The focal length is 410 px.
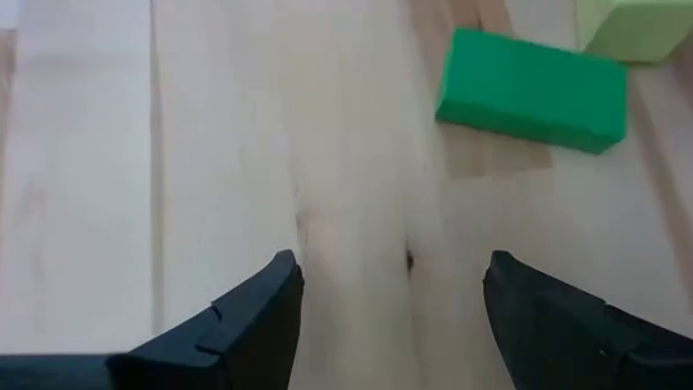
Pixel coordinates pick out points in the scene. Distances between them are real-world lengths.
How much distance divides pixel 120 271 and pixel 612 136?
16.0cm

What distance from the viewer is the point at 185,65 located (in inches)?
5.59

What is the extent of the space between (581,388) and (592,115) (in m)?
0.10

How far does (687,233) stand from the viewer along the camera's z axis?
0.441ft

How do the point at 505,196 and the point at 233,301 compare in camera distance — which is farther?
the point at 505,196

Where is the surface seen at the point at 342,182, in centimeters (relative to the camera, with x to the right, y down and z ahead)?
(-0.1, -0.4, 13.3)

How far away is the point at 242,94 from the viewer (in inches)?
5.52

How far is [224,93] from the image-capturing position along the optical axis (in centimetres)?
14.0

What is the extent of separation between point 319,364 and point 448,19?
130 millimetres

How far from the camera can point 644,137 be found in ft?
0.48

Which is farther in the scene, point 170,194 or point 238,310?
point 170,194

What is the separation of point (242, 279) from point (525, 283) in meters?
0.08

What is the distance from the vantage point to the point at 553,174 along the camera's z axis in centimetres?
13.8

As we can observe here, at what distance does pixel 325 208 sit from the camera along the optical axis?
0.13 metres

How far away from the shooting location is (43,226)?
12.3cm

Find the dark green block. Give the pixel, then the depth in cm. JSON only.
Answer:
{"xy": [530, 90], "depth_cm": 13.5}

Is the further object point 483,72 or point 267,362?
point 483,72

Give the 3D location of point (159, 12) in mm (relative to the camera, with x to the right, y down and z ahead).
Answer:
(-67, -65, 148)
